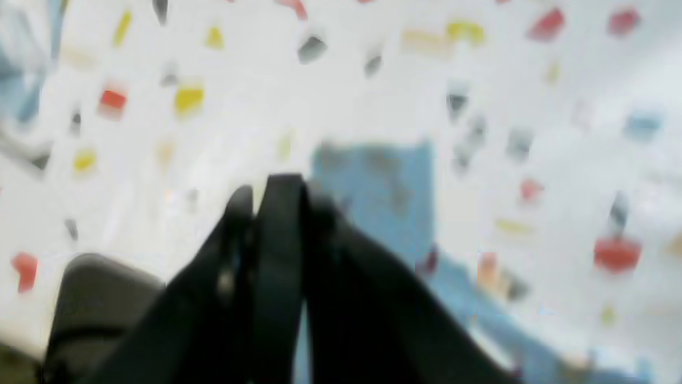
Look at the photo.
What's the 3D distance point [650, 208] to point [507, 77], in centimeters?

7 centimeters

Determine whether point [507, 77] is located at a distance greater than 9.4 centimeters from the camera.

Yes

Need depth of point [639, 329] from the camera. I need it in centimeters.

20 centimeters

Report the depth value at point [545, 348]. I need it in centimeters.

20 centimeters

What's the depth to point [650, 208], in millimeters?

199 millimeters

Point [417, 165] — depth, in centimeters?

20 centimeters

